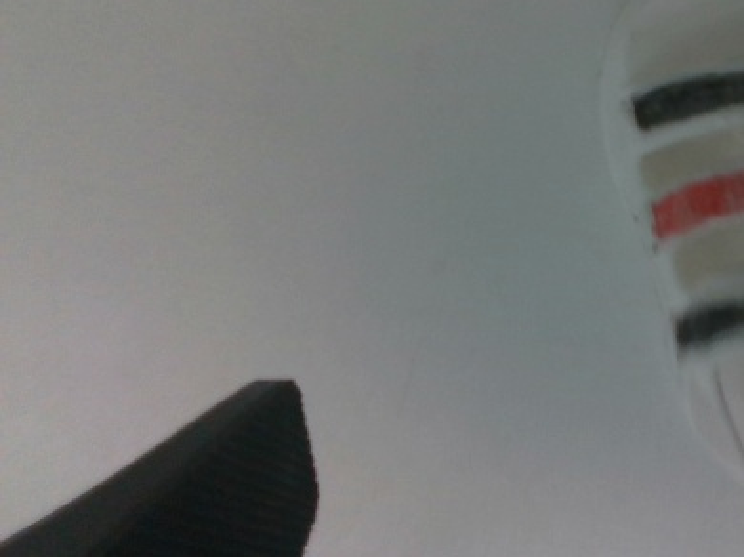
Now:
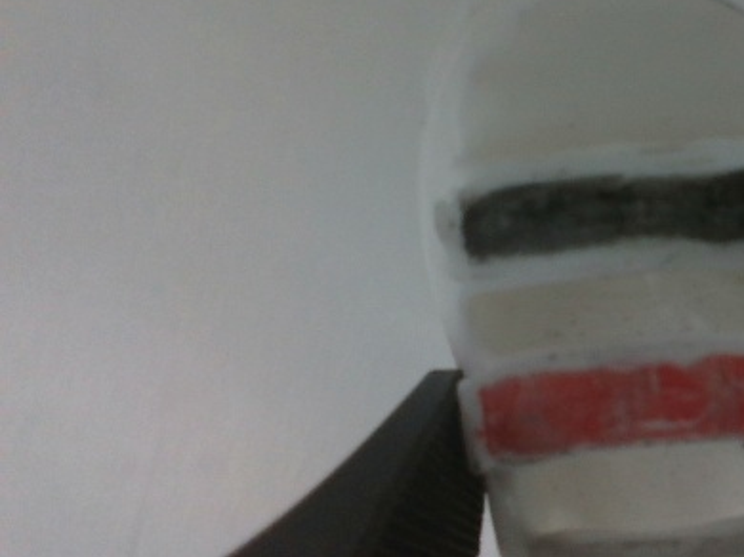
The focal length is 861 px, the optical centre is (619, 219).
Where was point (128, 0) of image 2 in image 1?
[406, 56]
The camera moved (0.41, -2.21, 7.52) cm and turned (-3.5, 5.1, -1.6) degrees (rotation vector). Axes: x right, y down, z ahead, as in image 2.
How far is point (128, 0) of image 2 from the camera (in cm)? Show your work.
Same point in image 1: (406, 56)
Lens distortion: small
Corrected for the turn = (406, 56) rotated by (3.5, -5.1, 1.6) degrees = (325, -12)
Parallax in x = 325 - 128 = 197 px
Pixels from centre = 325 - 619 = -294 px
Depth = (focal length * move right - pixels from centre * move ahead) / parallax = (861 * 0.41 - (-294) * 7.52) / 197 = (353.01 - (-2210.88)) / 197 = 2563.89 / 197 = 13.0 cm
